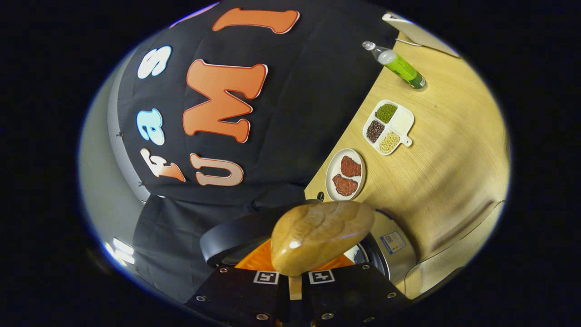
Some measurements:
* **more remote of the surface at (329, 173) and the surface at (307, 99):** surface at (329, 173)
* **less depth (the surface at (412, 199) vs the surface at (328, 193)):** surface at (412, 199)
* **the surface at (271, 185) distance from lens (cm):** 80.8
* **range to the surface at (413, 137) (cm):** 25.7
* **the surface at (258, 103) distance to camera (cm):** 46.6
